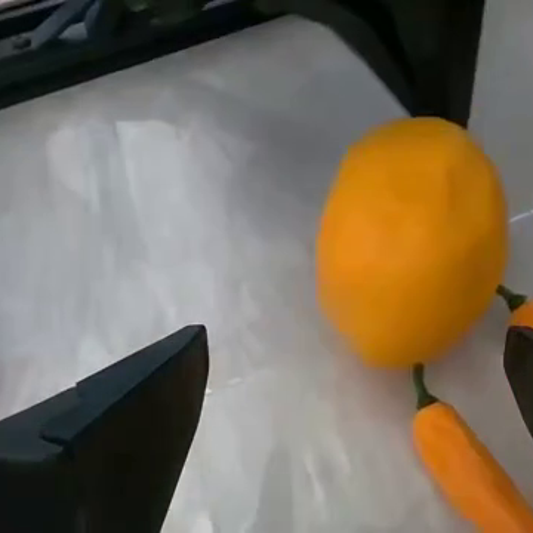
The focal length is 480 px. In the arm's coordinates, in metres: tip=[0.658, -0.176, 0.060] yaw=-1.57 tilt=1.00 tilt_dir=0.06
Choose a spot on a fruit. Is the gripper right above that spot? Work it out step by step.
Fruit: at (412, 245)
Spot straight below the gripper: (368, 418)
Gap right in the image ≈ 0.013 m
Gap up in the image ≈ 0.025 m
Image right, in the arm's axes = (cos(yaw), sin(yaw)) = (cos(-1.57), sin(-1.57)) = (0.001, -1.000)
Image up, in the arm's axes = (-sin(yaw), cos(yaw)) = (1.000, 0.001)
Move = gap right * image right + gap up * image up = 0.013 * (0.001, -1.000) + 0.025 * (1.000, 0.001) = (0.025, -0.013) m
Target = tip + move = (0.658, -0.176) + (0.025, -0.013) = (0.683, -0.189) m
Length of the move = sqrt(0.025^2 + (-0.013)^2) = 0.028 m
Lined up (within 0.02 m)? 0.028 >= 0.02, so no
